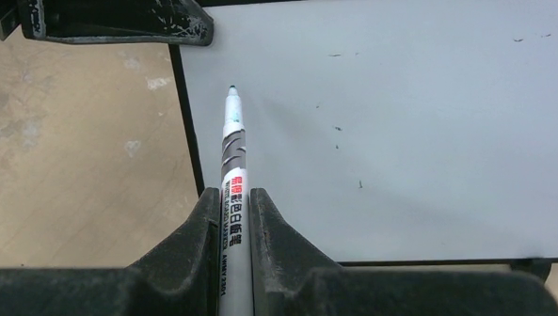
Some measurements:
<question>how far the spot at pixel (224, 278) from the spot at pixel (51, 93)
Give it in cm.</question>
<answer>37.3 cm</answer>
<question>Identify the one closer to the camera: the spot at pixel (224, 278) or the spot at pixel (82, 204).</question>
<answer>the spot at pixel (224, 278)</answer>
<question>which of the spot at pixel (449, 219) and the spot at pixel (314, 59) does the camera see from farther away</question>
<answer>the spot at pixel (449, 219)</answer>
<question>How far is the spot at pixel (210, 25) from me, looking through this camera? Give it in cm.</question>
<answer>20.2 cm</answer>
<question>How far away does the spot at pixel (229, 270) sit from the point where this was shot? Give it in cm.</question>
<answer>11.1 cm</answer>
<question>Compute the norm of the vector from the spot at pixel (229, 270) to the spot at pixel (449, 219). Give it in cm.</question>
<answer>22.6 cm</answer>
